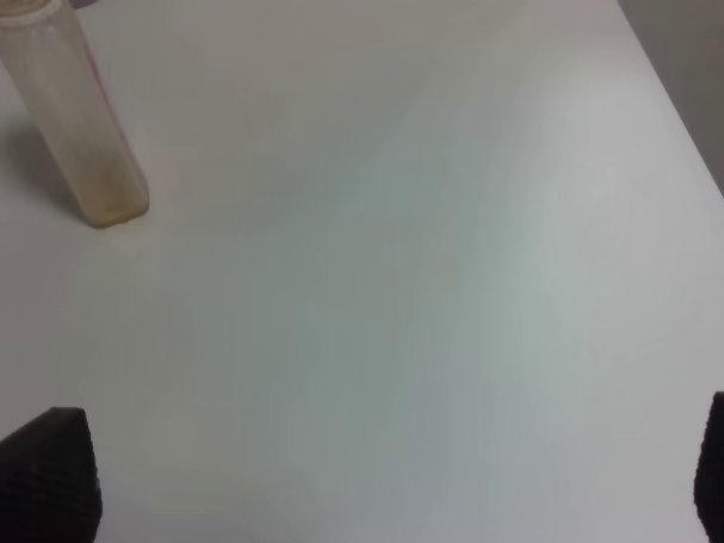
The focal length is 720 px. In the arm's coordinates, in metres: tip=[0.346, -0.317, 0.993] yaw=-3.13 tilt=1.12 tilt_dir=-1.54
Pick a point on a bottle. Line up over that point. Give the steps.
Bottle: pixel (45, 56)
Spot straight below the gripper: below the image
Gap right in the image ≈ -0.164 m
Gap up in the image ≈ 0.271 m
Image right, in the arm's axes = (cos(yaw), sin(yaw)) = (cos(-3.13), sin(-3.13)) = (-1.000, -0.012)
Image up, in the arm's axes = (-sin(yaw), cos(yaw)) = (0.012, -1.000)
Move = gap right · image right + gap up · image up = -0.164 · (-1.000, -0.012) + 0.271 · (0.012, -1.000) = (0.167, -0.269) m
New position = tip + move = (0.346, -0.317) + (0.167, -0.269) = (0.513, -0.586) m
Distance to move = √(0.167² + (-0.269)²) = 0.317 m
Lined up already (within 0.02 m)? 0.317 ≥ 0.02, so no
